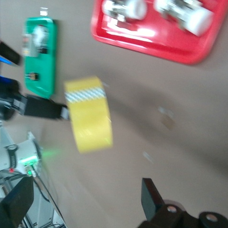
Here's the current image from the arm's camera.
Not the pixel distance, the real one: how far is the roll at (88,114) from the spot at (120,153) in cm? A rough figure will do. Answer: 32 centimetres
What's the depth of the spot at (6,209) in this frame in cm? A rough figure will do. Answer: 11 centimetres
Give me the depth of the spot at (103,135). Use cm. A rough figure will do. Answer: 27 centimetres
Work out whether the spot at (136,7) or the roll at (88,114) is the more distant one. Answer: the spot at (136,7)
how far the spot at (6,209) from the spot at (129,12)
Use cm. A rough figure will do. Answer: 43 centimetres
How far do you reckon the spot at (136,7) is from the spot at (103,135) in cm? A rough figure will do. Answer: 31 centimetres
The spot at (66,158) further away than the spot at (120,153)? Answer: yes
Judge whether the spot at (129,12) lies more than 95 centimetres away from the camera. Answer: no
